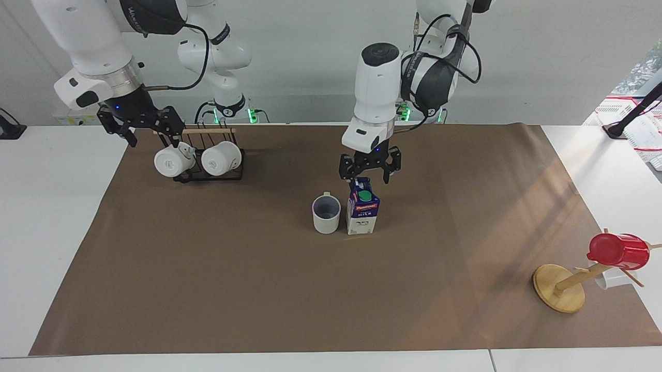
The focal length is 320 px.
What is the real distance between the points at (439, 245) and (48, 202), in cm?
123.6
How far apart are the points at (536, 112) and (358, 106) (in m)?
1.963
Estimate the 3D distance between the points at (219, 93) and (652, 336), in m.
1.513
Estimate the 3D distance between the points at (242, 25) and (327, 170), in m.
0.937
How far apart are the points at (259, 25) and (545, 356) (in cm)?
167.2
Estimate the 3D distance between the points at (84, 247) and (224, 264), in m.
0.417
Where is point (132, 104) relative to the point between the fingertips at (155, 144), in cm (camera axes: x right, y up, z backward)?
3.3, 5.4, 13.3
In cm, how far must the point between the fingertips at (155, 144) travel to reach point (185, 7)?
30.2
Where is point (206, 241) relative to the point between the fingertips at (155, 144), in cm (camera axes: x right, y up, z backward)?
1.9, -25.7, -24.3
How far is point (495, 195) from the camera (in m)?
1.065
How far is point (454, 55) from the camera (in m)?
0.619
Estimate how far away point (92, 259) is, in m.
0.905
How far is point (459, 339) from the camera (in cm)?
80.3
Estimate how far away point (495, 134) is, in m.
1.238
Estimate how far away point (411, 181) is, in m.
1.100
